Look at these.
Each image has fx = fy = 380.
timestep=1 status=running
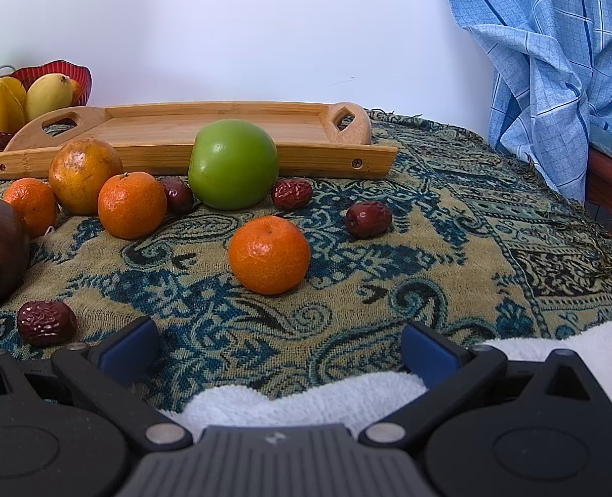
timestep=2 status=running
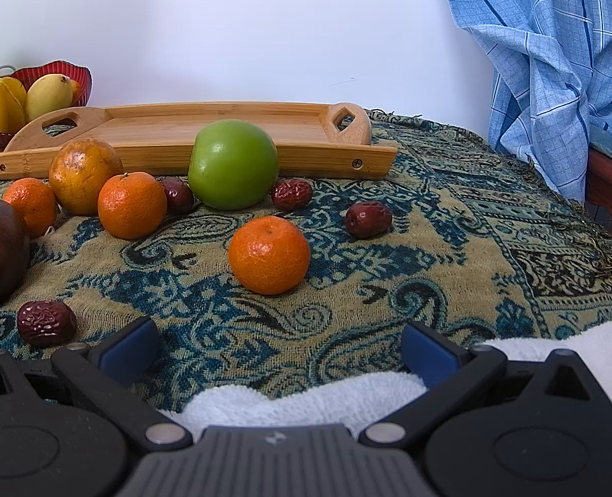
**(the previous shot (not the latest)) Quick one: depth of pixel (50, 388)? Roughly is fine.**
0.07 metres

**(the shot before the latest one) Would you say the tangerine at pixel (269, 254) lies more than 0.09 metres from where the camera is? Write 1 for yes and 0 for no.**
1

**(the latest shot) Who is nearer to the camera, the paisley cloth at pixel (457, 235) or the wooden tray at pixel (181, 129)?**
the paisley cloth

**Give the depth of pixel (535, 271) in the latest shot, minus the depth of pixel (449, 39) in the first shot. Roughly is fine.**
-0.43 metres

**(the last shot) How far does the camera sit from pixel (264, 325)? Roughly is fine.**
0.16 metres

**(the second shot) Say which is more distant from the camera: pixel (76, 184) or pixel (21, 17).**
pixel (21, 17)

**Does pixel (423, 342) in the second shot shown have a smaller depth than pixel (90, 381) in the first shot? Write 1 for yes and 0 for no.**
0

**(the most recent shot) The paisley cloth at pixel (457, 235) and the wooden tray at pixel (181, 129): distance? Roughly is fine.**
0.32 metres

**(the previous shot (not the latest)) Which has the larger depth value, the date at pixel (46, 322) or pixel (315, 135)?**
pixel (315, 135)

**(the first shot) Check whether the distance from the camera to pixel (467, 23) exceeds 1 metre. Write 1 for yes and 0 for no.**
0

